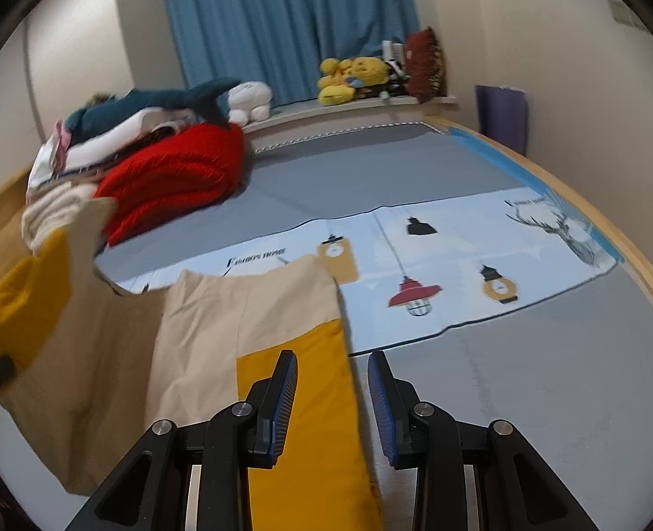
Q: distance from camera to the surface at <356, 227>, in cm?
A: About 52.4 cm.
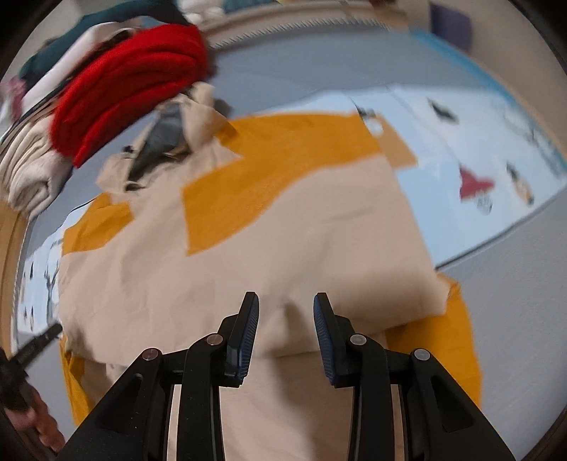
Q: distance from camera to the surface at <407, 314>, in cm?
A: About 14.7 cm.
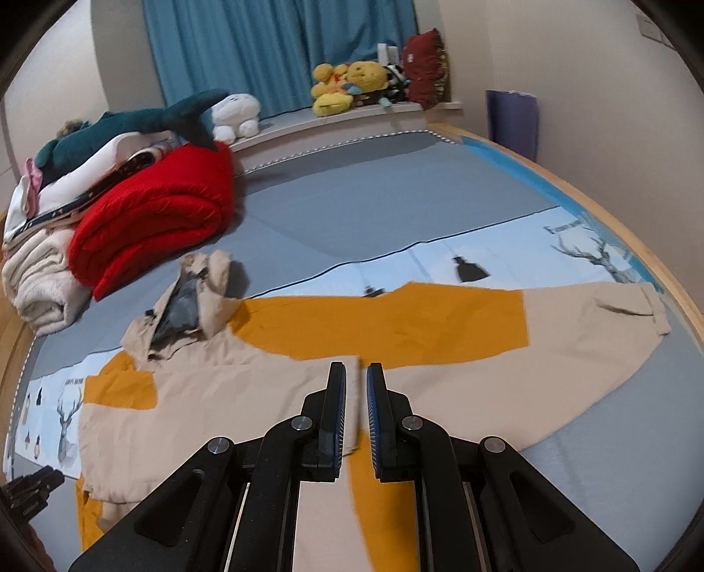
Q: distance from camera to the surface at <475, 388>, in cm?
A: About 26.8 cm.
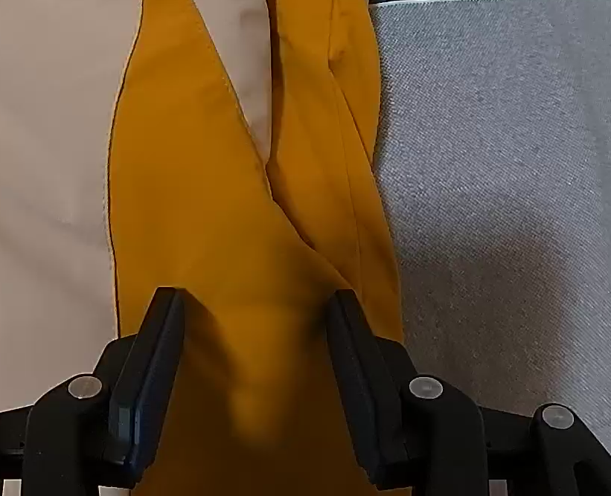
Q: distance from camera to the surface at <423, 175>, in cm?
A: About 16.8 cm.
